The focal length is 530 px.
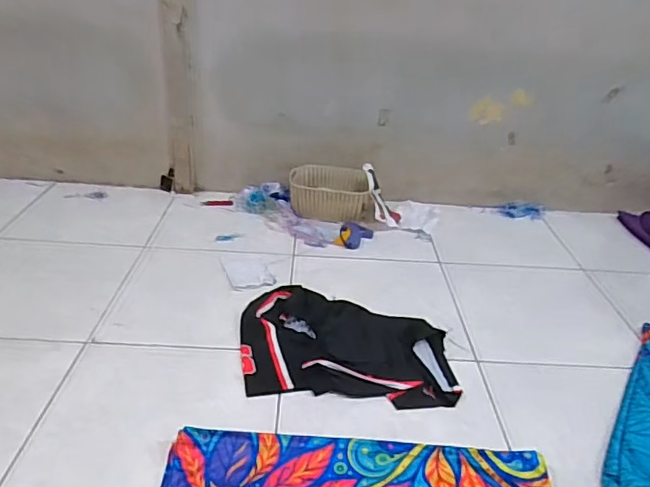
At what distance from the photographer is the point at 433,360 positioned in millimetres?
1072

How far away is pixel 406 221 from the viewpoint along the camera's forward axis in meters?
1.662

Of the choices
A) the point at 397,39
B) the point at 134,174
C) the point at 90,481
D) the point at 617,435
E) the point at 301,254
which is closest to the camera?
the point at 90,481

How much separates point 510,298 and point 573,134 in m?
0.870

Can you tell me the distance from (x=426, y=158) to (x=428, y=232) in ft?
1.031

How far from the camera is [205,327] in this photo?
113.5cm

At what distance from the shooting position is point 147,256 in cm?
141.3

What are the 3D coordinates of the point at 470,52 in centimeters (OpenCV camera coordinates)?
(46.1, -60.3, 166.3)

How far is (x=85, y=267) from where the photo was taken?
135.4 centimetres

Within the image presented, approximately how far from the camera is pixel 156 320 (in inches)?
45.71

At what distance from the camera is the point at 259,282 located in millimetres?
1281

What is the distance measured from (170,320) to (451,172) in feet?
3.571

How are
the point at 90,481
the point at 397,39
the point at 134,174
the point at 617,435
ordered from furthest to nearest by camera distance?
1. the point at 134,174
2. the point at 397,39
3. the point at 617,435
4. the point at 90,481

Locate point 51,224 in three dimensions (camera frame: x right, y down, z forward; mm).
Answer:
(-795, -54, 1532)

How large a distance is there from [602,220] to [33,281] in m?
1.718

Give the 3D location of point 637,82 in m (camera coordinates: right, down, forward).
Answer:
(1.096, -0.564, 1.845)

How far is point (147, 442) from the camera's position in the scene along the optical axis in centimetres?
86.6

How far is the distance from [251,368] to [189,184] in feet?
2.976

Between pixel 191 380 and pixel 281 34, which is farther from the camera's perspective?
pixel 281 34

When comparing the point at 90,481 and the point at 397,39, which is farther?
the point at 397,39

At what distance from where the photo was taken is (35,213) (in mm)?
1583

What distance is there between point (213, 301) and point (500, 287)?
71.8 centimetres

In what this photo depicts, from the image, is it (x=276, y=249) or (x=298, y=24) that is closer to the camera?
(x=276, y=249)
